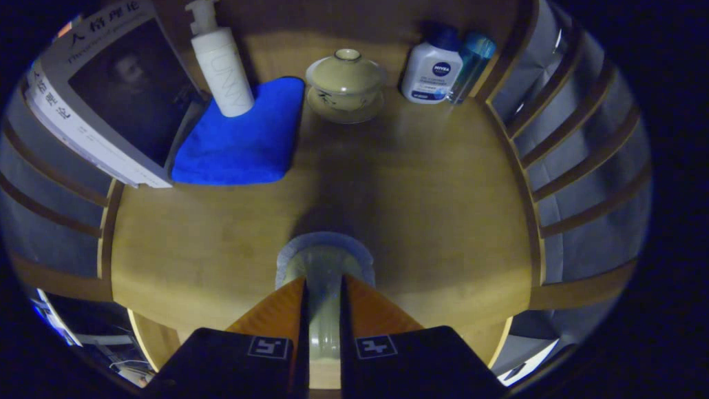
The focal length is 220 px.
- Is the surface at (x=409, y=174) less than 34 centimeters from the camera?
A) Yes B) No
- A)
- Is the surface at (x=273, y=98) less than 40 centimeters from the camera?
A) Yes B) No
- A)
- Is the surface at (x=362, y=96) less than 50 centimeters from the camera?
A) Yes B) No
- A)
